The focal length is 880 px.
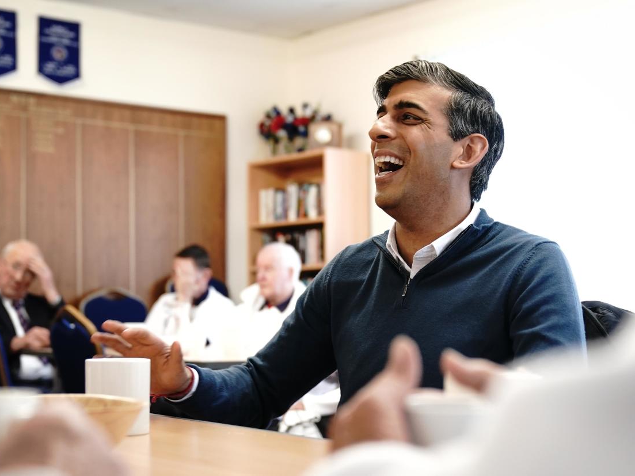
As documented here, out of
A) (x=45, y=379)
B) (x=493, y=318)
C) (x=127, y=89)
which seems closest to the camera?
(x=493, y=318)

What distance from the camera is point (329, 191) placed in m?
6.85

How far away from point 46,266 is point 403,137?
4.82 meters

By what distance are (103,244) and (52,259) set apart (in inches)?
17.6

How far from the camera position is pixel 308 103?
773 cm

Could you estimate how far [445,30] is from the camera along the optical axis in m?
6.57

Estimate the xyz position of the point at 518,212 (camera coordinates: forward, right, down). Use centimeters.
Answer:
(602, 137, -17)

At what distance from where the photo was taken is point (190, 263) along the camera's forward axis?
21.0 feet

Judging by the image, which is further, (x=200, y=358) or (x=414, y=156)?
(x=200, y=358)

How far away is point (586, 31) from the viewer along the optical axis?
566cm

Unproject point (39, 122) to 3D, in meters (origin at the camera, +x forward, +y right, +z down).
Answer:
(6.80, -2.14, -0.89)

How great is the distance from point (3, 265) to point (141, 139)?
1736 mm

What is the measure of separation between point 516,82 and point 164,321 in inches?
115

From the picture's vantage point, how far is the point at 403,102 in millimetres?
2104

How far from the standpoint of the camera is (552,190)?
5.81 m

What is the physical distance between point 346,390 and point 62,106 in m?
5.54

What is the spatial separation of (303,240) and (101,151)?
5.83 feet

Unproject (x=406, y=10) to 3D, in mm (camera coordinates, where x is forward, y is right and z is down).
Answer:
(6879, 693, -1781)

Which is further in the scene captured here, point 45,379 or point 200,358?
point 45,379

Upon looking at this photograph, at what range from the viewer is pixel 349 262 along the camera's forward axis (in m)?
2.06

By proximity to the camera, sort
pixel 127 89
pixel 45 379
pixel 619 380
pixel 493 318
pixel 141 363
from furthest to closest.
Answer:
pixel 127 89 > pixel 45 379 > pixel 493 318 > pixel 141 363 > pixel 619 380

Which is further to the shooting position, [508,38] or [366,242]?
[508,38]

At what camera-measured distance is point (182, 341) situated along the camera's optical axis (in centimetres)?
477
